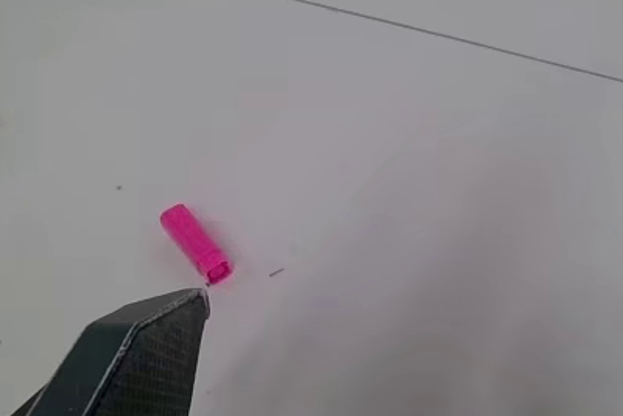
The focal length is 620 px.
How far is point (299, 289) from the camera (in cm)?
18.9
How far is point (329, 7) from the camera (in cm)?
27.3
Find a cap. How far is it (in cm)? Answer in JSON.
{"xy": [195, 243], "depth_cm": 19.0}
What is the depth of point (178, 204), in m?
0.20
